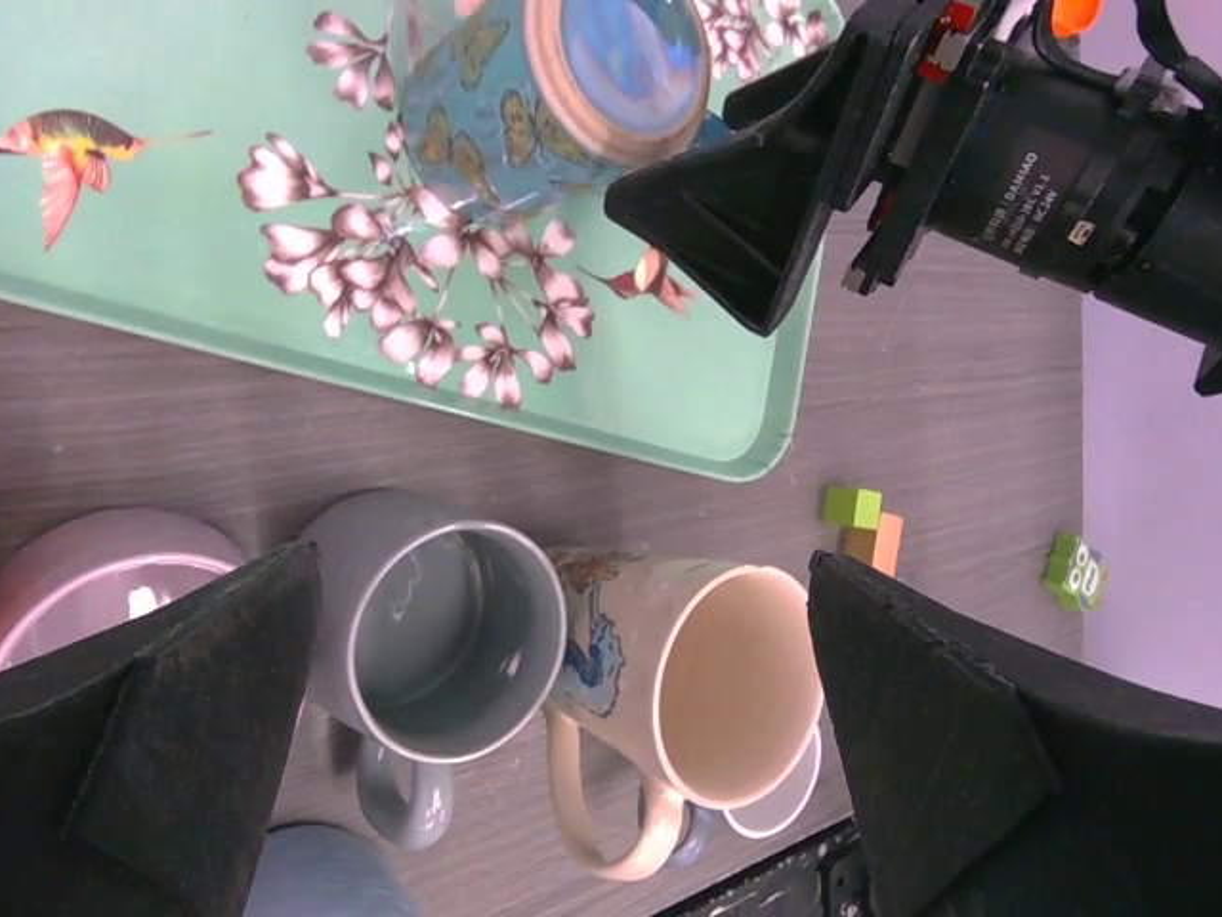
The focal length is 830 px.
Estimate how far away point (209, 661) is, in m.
0.103
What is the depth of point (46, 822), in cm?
7.2
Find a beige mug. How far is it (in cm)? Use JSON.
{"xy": [686, 682], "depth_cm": 37.7}
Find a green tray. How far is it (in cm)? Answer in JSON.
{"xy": [252, 71], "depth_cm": 33.1}
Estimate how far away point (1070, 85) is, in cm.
23.1
